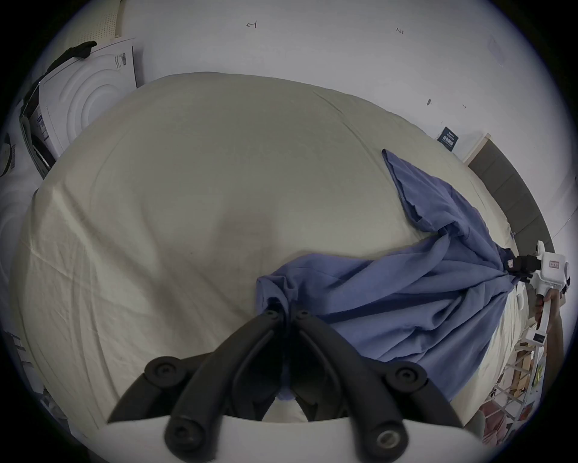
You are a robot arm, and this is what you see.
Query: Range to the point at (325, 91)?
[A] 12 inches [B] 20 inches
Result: [B]
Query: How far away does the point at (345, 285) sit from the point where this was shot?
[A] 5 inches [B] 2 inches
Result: [A]
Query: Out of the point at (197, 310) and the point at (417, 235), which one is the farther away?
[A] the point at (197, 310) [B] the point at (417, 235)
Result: [B]
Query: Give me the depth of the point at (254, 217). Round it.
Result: 6 inches
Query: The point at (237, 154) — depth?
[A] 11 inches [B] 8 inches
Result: [B]
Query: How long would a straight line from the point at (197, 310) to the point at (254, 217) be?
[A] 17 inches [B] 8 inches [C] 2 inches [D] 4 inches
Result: [D]
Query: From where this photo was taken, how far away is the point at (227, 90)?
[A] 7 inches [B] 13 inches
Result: [B]
